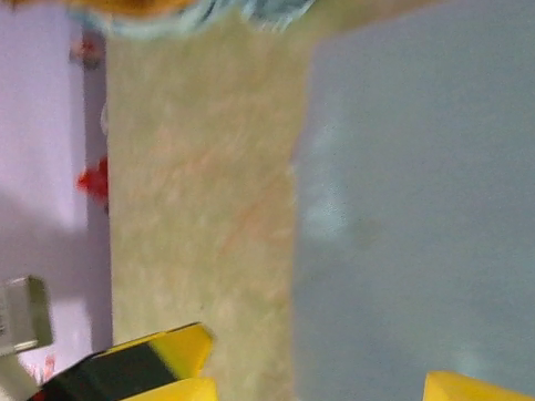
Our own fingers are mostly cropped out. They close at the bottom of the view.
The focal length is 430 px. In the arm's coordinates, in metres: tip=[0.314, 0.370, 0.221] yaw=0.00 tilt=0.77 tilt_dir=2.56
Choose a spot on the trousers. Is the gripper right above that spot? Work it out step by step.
Trousers: pixel (277, 0)
Where the gripper would land: (524, 281)
Gap right in the image ≈ -0.174 m
Gap up in the image ≈ 0.201 m
Image right, in the arm's axes = (cos(yaw), sin(yaw)) = (cos(0.00), sin(0.00)) = (1.000, 0.000)
Image up, in the arm's axes = (-sin(yaw), cos(yaw)) = (0.000, 1.000)
Move = gap right · image right + gap up · image up = -0.174 · (1.000, 0.000) + 0.201 · (0.000, 1.000) = (-0.174, 0.201) m
Target = tip + move = (0.314, 0.370) + (-0.174, 0.201) = (0.140, 0.571) m
Length of the move = √((-0.174)² + 0.201²) = 0.266 m
Lined up (within 0.02 m)? 0.266 ≥ 0.02, so no
